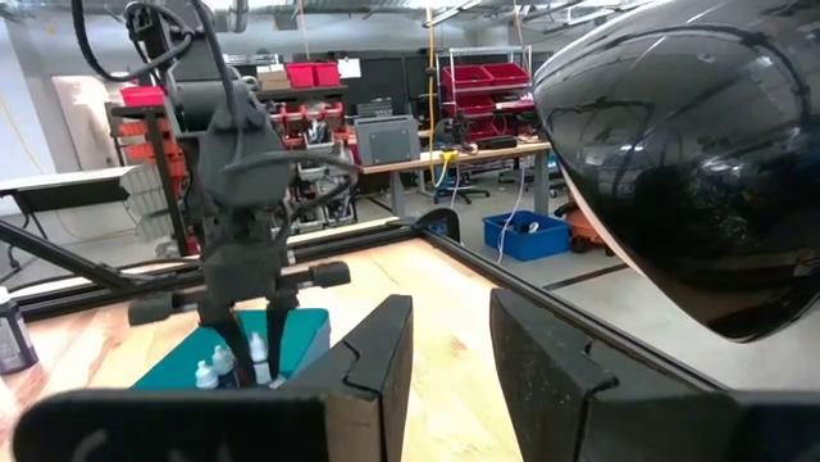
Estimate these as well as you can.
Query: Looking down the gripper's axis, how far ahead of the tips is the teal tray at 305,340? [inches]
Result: 11.0in in the pointing direction.
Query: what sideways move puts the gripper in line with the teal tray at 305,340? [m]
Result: Around 0.124m to the left.
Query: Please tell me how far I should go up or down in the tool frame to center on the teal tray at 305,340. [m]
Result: Move 0.208m down.
